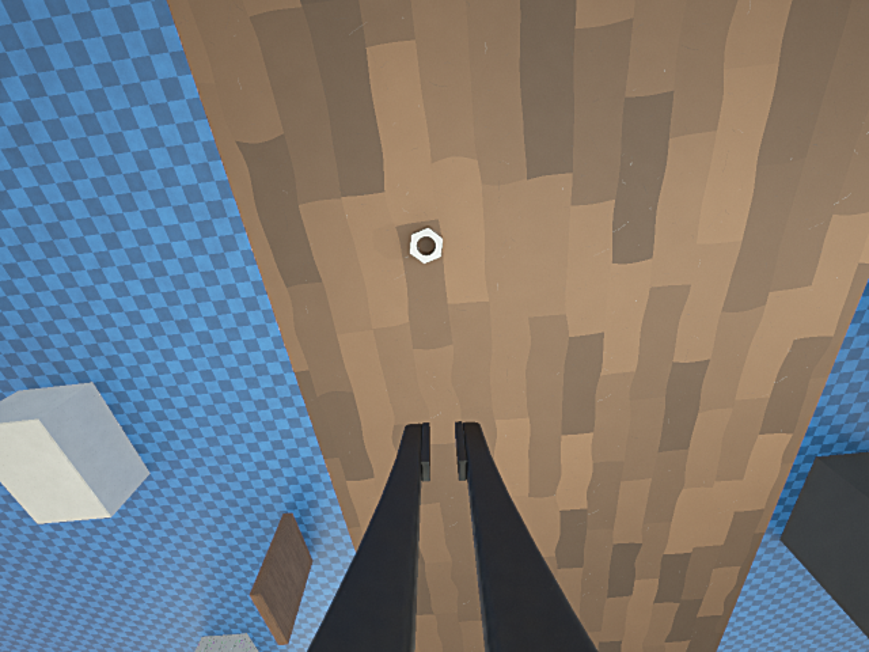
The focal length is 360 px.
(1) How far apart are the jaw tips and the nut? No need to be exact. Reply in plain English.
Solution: roughly 0.30 m
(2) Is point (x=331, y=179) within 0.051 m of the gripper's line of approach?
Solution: No
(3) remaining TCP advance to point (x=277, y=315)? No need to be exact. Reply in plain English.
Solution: 0.31 m ahead.
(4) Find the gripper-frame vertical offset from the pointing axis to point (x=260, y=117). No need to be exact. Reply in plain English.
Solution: Just 0.12 m up.
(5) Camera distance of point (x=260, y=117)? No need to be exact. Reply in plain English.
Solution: The camera is 0.34 m from point (x=260, y=117).
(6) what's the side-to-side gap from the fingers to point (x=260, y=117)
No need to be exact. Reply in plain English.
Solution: Approximately 0.17 m left.
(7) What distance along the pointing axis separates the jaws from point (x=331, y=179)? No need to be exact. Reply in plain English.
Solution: I'd say 0.30 m.
